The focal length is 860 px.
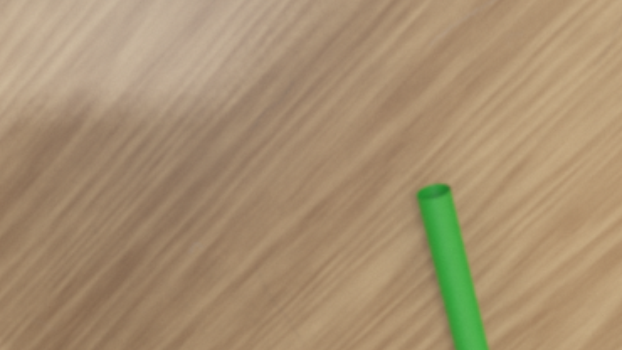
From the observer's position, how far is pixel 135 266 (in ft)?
0.523

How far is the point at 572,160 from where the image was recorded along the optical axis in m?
0.152

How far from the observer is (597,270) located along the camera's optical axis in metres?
0.160

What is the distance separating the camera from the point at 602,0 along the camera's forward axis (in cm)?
14.1

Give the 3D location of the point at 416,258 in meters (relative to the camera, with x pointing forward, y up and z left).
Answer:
(0.159, -0.015, -0.020)

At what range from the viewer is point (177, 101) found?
0.484ft

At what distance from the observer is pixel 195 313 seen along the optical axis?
0.163 metres

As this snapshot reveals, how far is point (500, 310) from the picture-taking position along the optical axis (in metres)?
0.163

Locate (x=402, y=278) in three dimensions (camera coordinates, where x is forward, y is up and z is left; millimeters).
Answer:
(161, -19, -17)

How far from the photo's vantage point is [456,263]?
6.01 inches

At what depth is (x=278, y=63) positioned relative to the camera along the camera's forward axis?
0.145m
